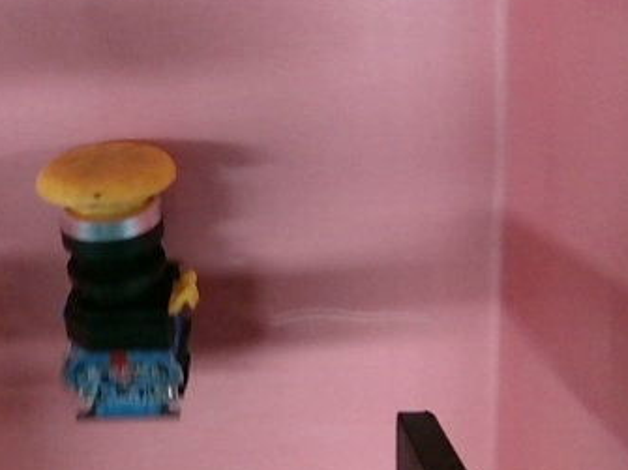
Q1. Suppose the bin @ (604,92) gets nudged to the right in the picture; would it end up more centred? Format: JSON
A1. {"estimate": "no"}

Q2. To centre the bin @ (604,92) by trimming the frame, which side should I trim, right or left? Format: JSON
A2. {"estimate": "left"}

